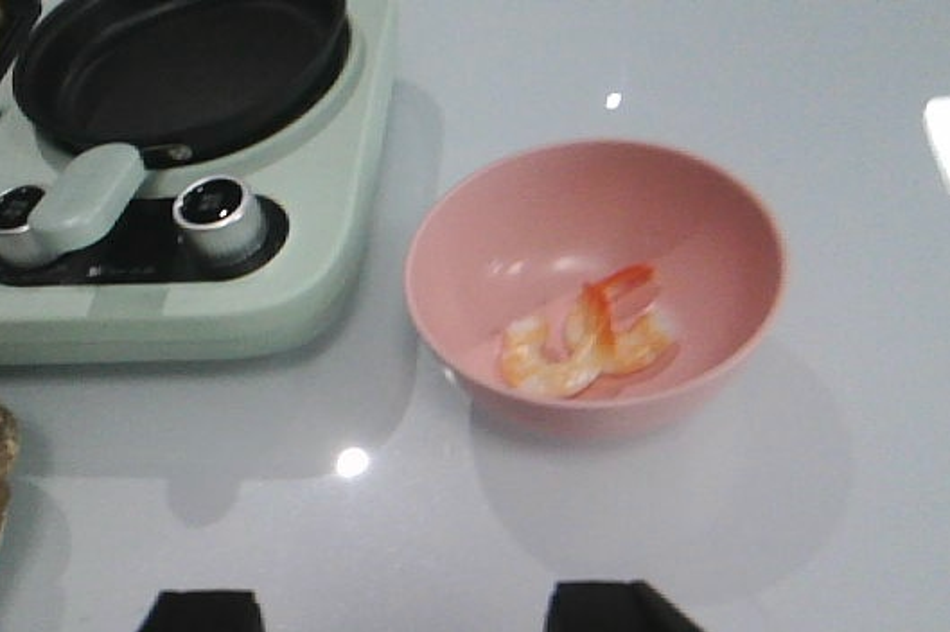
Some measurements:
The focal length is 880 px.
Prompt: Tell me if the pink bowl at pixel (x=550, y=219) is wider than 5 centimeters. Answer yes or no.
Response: yes

